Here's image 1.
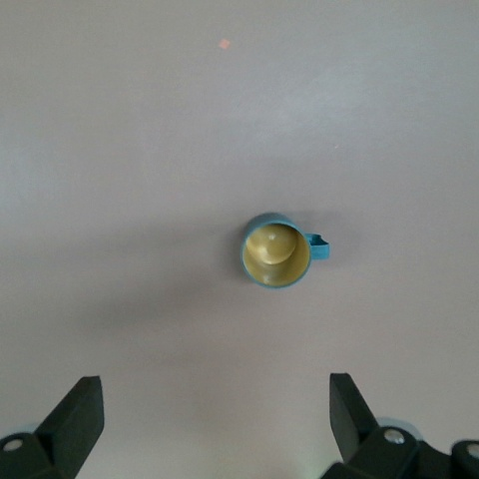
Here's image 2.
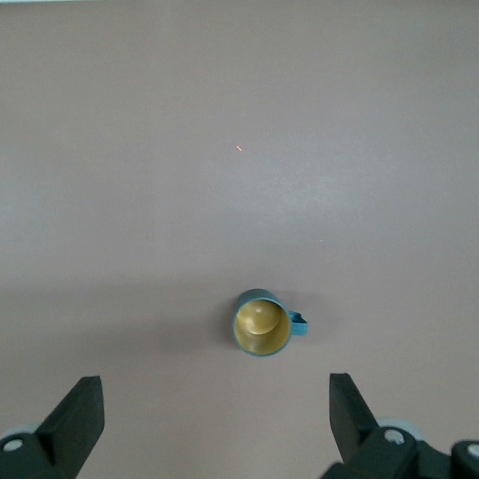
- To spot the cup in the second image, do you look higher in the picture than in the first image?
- No
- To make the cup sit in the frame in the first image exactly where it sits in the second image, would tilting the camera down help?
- No
